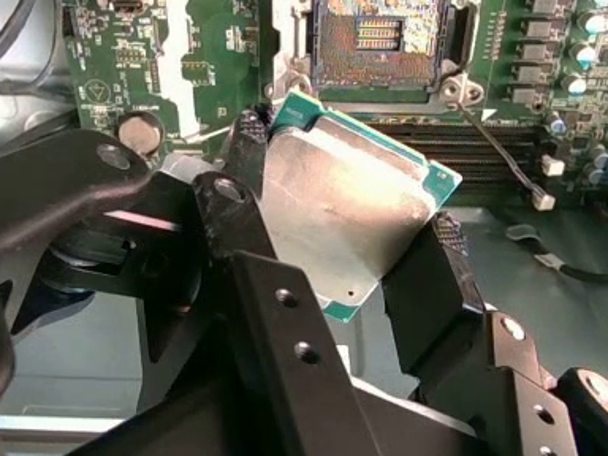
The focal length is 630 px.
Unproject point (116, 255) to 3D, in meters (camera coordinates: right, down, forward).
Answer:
(-0.033, 0.005, 0.110)

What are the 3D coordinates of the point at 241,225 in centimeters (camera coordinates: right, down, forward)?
(-1.1, 0.0, 10.9)

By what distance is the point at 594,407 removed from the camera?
0.11 meters

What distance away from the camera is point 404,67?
0.29m

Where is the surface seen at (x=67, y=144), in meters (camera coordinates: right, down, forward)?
(-0.040, -0.014, 0.104)

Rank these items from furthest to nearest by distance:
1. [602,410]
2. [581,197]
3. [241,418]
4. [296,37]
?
[581,197] → [296,37] → [602,410] → [241,418]

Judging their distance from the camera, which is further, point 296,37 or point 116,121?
point 116,121

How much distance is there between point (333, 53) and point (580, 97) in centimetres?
11.9

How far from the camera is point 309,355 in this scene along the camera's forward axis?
83 millimetres

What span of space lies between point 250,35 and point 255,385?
0.761 ft

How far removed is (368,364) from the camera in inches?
9.55

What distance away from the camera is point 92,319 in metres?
0.26

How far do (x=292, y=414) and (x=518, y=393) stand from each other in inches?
1.74

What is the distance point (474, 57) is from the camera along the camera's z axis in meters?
0.29

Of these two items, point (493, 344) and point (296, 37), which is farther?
point (296, 37)

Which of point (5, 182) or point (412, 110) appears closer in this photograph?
point (5, 182)

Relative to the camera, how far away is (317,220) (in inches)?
5.74

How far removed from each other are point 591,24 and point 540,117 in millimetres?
49

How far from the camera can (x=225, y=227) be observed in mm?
107

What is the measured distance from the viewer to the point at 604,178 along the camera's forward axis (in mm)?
318

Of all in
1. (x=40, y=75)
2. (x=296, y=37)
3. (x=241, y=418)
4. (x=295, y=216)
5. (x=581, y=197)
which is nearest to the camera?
(x=241, y=418)

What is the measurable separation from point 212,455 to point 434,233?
85mm

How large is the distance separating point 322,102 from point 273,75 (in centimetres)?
2.7
